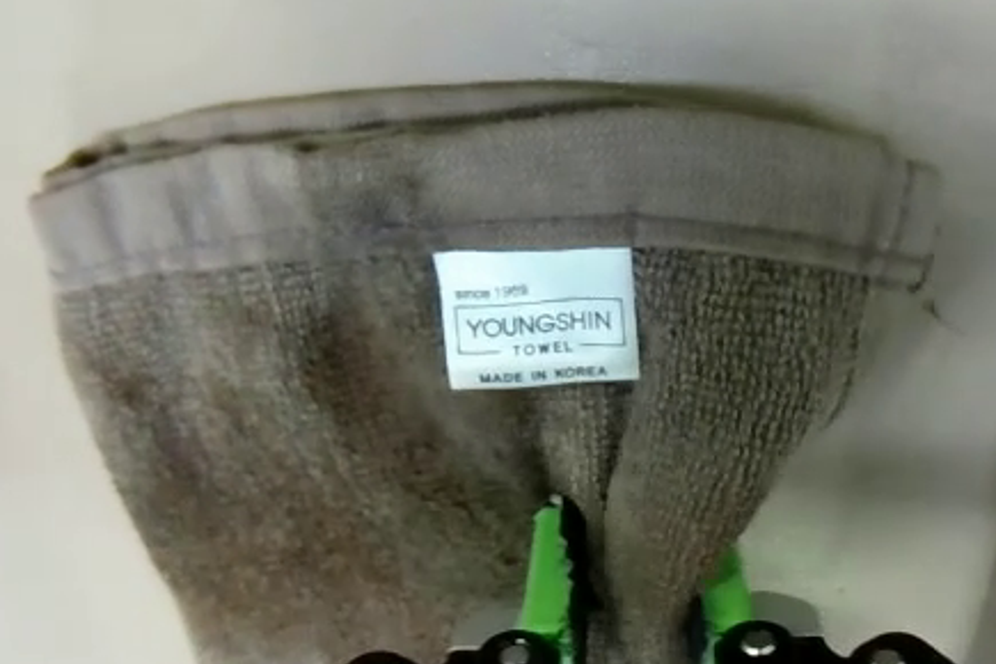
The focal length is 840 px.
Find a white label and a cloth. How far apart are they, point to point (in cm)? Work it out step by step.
White label: pixel (530, 319), depth ≈ 12.8 cm
Cloth: pixel (333, 507), depth ≈ 14.8 cm
Offset in the image plane ≈ 5.3 cm
Depth offset = 14.8 - 12.8 = 2.0 cm
Total distance = sqrt(offset in the image plane^2 + depth offset^2) = sqrt(5.3^2 + 2.0^2) = 5.7 cm
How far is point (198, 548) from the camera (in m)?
0.154
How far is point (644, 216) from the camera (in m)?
0.124
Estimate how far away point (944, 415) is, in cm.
14.6
